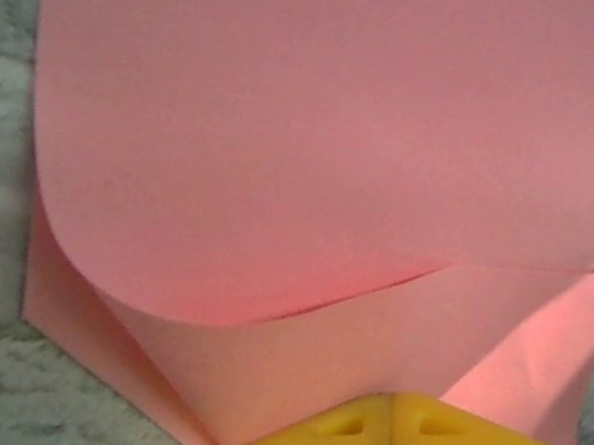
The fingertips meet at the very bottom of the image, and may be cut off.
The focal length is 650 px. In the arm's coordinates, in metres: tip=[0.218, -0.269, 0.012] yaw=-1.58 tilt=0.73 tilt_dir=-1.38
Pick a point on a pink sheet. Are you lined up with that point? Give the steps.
Pink sheet: at (365, 40)
Going straight down, the gripper lands at: (378, 426)
Gap right in the picture ~ -0.002 m
Gap up in the picture ~ 0.055 m
Picture right, in the arm's axes = (cos(yaw), sin(yaw)) = (cos(-1.58), sin(-1.58)) = (-0.009, -1.000)
Picture up, in the arm's axes = (-sin(yaw), cos(yaw)) = (1.000, -0.009)
Move = gap right * picture right + gap up * picture up = -0.002 * (-0.009, -1.000) + 0.055 * (1.000, -0.009) = (0.055, 0.002) m
Target = tip + move = (0.218, -0.269) + (0.055, 0.002) = (0.273, -0.267) m
Distance to move = sqrt(0.055**2 + 0.002**2) = 0.055 m
Lined up (within 0.02 m)? 0.055 >= 0.02, so no
